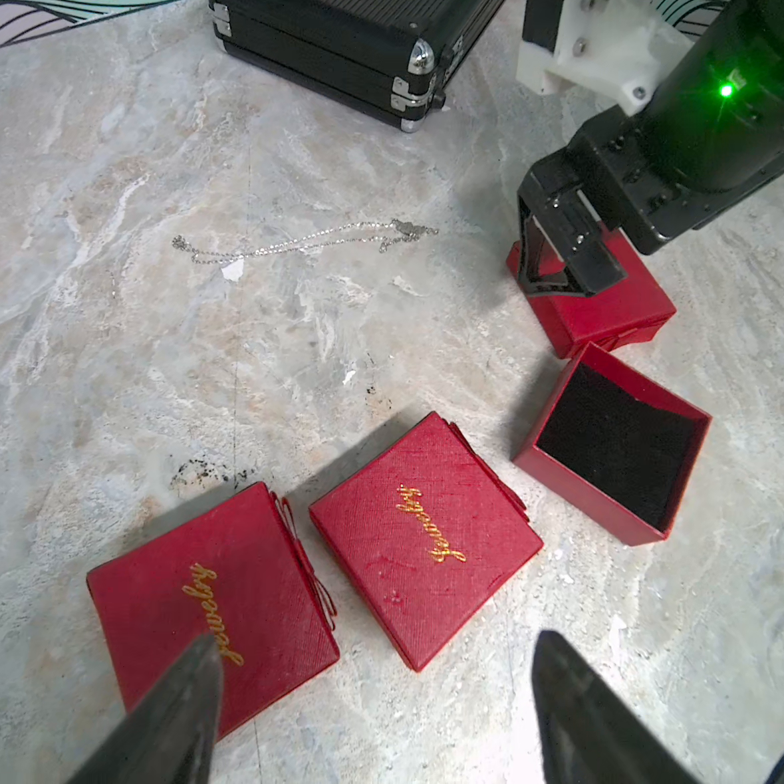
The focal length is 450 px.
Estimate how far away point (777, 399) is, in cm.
31.1
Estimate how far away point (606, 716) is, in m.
0.069
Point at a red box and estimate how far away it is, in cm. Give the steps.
Pixel: (426, 530)
Edges: (359, 592), (502, 482)
Span in pixels = √((502 - 359)² + (592 - 482)²) = 180 px
Real span ≈ 8.8 cm
Depth = focal length × real span / span in pixels = 450 × 8.8 / 180 = 22.0 cm
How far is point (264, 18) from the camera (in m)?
0.372
